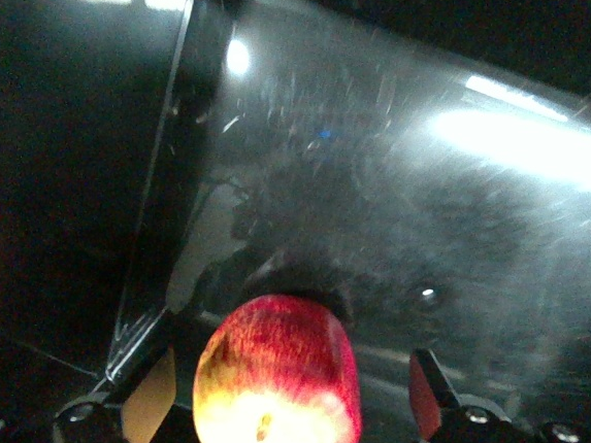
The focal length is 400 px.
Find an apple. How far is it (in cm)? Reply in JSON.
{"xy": [275, 395], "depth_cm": 13.9}
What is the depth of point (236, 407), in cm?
14.0
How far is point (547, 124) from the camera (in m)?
0.17
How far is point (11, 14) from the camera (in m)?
0.10
